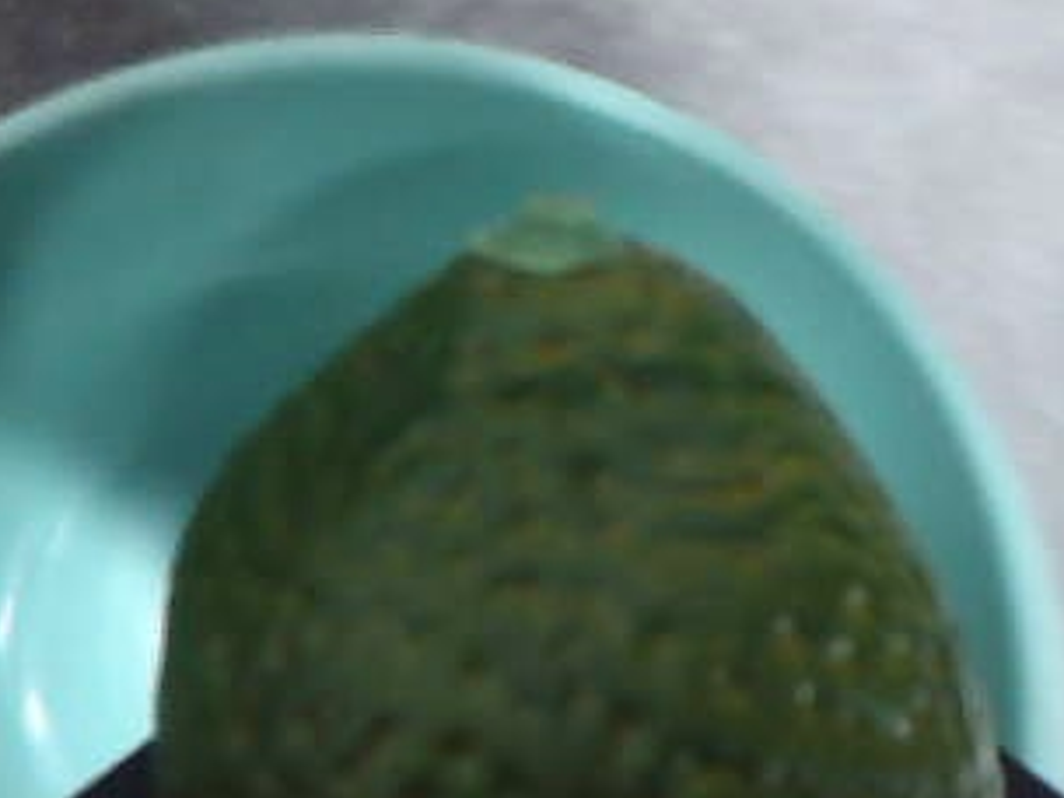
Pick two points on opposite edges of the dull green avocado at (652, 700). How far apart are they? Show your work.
Physical size ≈ 4.4 cm
Edges: (162, 700), (978, 700)
Size in the image = 978 - 162 = 816 px
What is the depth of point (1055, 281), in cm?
20.2
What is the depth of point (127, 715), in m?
0.17
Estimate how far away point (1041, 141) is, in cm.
20.1
